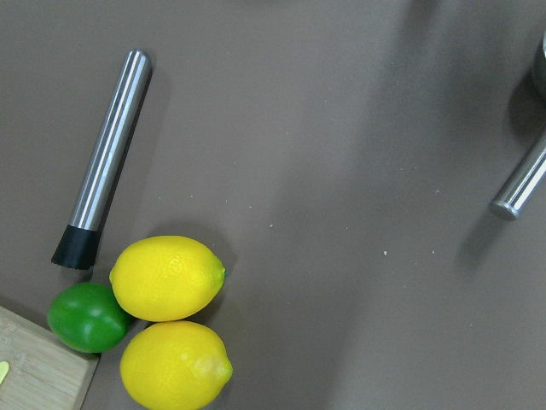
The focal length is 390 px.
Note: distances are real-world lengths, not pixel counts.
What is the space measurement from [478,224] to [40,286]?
389mm

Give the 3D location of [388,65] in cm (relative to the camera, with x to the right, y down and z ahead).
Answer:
(9.9, -12.0, 34.1)

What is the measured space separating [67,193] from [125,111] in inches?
3.88

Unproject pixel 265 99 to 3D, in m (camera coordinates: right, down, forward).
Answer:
(-0.007, -0.094, 0.356)

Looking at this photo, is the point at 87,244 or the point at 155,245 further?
the point at 87,244

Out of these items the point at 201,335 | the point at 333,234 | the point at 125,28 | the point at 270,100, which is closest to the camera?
the point at 201,335

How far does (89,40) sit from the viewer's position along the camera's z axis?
0.395 metres

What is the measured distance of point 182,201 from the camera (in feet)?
1.170

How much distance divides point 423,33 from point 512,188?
0.525 ft

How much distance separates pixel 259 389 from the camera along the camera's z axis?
0.325m

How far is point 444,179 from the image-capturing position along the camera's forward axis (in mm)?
321

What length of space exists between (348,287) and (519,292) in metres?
0.129

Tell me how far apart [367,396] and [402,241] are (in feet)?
0.412

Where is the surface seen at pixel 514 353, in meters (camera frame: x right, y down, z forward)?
(0.181, 0.113, 0.297)

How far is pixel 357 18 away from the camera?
351mm

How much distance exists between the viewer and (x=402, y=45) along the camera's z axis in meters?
0.341

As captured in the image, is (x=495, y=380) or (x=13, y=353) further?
(x=13, y=353)

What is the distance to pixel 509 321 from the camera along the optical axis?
300mm

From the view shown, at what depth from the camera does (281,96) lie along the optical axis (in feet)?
1.161

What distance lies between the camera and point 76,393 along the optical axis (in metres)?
0.335

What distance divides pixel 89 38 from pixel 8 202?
181mm

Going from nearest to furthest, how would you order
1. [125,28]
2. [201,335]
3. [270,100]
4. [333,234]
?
[201,335], [333,234], [270,100], [125,28]

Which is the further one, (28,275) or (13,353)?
(28,275)
